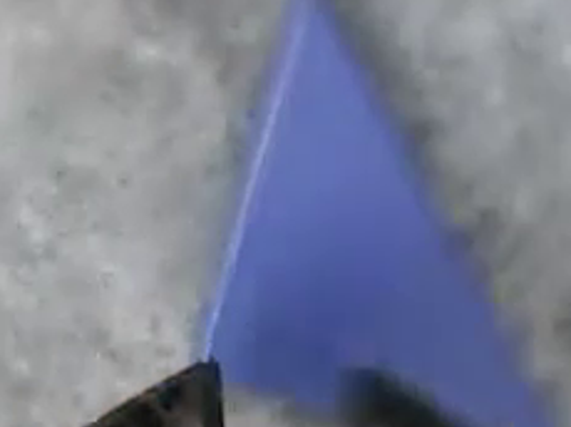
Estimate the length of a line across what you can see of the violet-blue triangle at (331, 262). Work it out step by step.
True size: about 3.0 cm
Endpoints: (206, 330), (433, 209)
Size in the image = sqrt((433 - 206)^2 + (330 - 209)^2) = 257 px
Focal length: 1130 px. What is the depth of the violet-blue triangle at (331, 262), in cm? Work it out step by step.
Distance = focal length * true size / size in the image = 1130 * 3.0 / 257 = 13.2 cm
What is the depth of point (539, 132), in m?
0.131
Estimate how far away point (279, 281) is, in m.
0.130
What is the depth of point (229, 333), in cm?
13.3
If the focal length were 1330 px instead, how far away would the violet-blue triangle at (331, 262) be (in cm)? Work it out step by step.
Distance = focal length * true size / size in the image = 1330 * 3.0 / 257 = 15.5 cm
